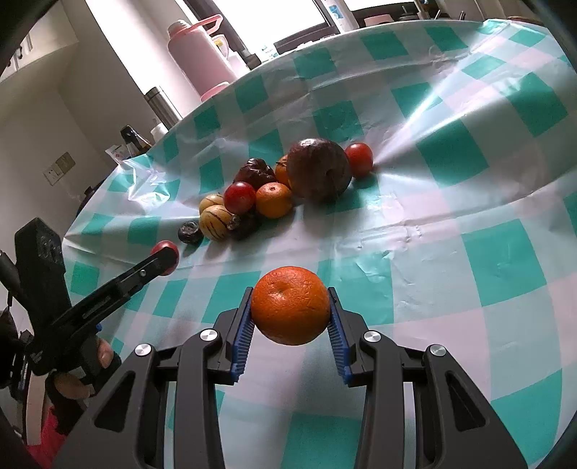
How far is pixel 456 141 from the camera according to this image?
0.144 metres

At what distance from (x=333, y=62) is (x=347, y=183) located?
0.668 ft

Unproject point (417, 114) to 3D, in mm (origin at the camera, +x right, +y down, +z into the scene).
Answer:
(146, -142, 193)

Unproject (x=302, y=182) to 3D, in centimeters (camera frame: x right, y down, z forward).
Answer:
(1.2, -5.2, 19.7)

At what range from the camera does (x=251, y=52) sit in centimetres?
75.9

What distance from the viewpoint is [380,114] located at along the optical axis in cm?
22.6

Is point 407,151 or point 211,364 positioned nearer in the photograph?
point 211,364

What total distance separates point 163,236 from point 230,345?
308 millimetres

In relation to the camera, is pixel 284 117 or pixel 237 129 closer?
pixel 284 117

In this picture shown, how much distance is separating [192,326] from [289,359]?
4.54 inches

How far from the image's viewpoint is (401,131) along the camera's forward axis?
20.7cm

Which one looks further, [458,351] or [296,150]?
[296,150]

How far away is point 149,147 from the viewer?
0.558m

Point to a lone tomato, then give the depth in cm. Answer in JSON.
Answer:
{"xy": [360, 159], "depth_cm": 21.3}

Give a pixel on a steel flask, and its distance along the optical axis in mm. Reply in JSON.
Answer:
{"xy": [162, 105], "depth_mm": 516}

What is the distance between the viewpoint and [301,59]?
0.835 ft

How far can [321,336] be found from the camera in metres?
0.131

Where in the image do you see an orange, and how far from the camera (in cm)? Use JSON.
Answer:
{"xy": [290, 305], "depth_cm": 9.2}

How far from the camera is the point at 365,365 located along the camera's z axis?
64 millimetres

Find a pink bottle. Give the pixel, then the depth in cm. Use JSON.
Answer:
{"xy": [202, 61], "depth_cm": 43.1}

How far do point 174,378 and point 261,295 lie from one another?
55mm
